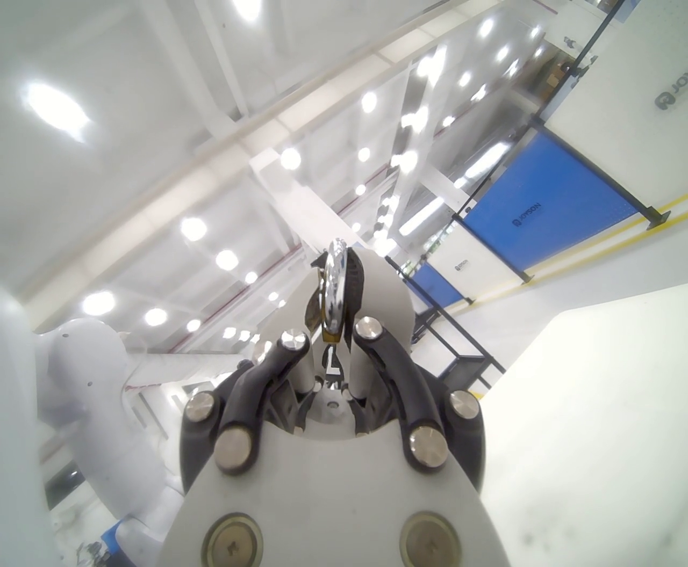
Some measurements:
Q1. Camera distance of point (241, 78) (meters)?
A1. 2.91

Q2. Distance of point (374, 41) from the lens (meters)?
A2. 3.52

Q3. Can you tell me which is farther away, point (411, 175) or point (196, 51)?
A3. point (411, 175)

